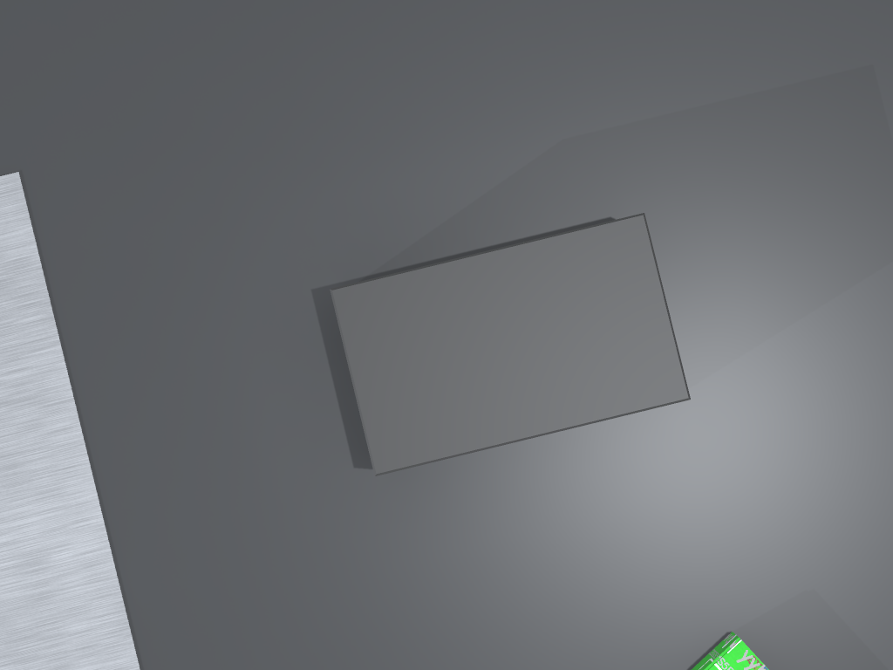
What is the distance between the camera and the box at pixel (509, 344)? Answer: 56.0 cm
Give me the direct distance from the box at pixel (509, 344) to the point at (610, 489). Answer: 8.3 cm
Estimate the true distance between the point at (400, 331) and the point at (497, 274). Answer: 4.1 cm
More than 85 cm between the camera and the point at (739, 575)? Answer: no
